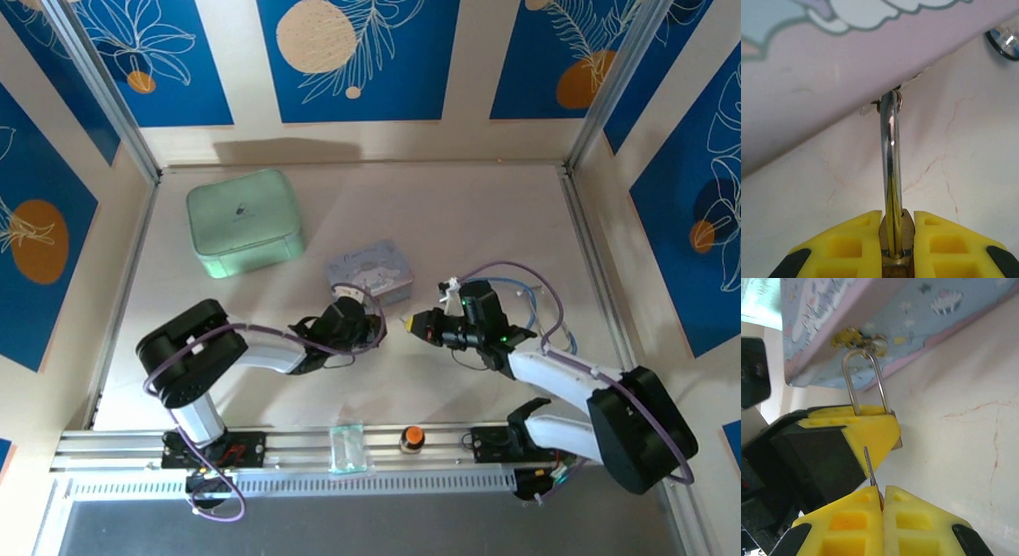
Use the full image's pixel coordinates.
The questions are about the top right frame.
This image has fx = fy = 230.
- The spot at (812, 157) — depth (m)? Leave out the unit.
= 0.104
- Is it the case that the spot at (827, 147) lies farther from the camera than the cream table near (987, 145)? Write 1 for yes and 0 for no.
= 0
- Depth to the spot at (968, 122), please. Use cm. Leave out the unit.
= 16.9
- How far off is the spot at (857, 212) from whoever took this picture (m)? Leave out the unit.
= 0.109
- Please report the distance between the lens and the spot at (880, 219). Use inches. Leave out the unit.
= 3.3
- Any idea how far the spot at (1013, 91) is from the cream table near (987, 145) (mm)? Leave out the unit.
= 82
